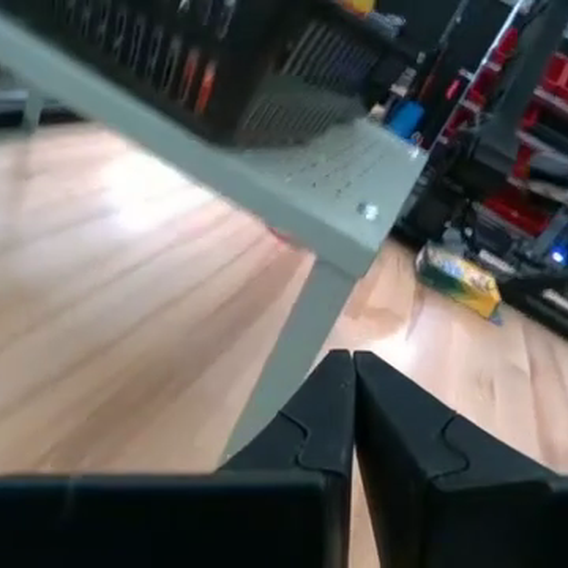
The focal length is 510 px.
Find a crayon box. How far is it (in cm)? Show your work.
Position in the image: (461, 281)
Edge pixels: (418, 254), (500, 303)
Span in the image = √((500 − 418)² + (303 − 254)²) = 96 px
Actual span ≈ 11.1 cm
Depth = focal length × actual span ÷ span in the image = 510 × 11.1 ÷ 96 = 59.0 cm
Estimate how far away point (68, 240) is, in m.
0.352
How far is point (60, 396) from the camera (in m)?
0.245
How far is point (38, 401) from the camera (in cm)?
23.8
